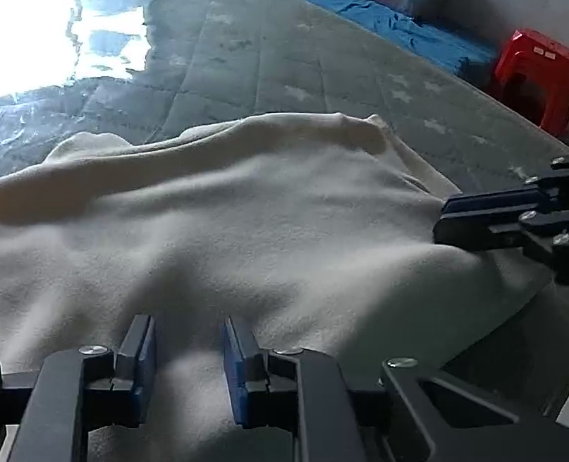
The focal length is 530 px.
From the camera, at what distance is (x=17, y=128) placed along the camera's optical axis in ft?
0.834

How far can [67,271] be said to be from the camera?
158 mm

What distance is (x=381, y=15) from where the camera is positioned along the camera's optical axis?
181.5cm

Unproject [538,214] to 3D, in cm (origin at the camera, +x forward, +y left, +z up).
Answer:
(21.9, -11.7, 0.6)

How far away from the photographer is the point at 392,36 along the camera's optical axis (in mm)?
1639

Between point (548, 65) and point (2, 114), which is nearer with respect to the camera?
point (2, 114)

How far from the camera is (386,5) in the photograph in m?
1.947

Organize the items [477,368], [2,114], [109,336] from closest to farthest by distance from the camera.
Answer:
[109,336], [477,368], [2,114]

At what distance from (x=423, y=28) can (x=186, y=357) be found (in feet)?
6.276

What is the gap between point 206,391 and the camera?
0.146 metres

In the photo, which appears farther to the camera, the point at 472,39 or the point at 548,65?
the point at 472,39

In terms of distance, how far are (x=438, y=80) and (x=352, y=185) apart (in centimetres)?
28.4

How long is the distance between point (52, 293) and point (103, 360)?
63mm

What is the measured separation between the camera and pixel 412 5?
74.22 inches

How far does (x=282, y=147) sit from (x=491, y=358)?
13.9 cm

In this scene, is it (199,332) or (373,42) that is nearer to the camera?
(199,332)

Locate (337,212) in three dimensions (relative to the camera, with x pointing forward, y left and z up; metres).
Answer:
(0.231, -0.024, 0.008)

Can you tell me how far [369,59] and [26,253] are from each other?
1.297ft

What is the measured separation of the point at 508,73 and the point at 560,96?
20.2cm

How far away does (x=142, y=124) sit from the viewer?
28.5cm

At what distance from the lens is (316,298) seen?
17.4cm

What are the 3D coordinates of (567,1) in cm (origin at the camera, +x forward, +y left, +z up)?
(168.0, -114.5, 85.0)

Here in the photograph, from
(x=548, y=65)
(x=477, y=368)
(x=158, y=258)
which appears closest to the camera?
(x=158, y=258)
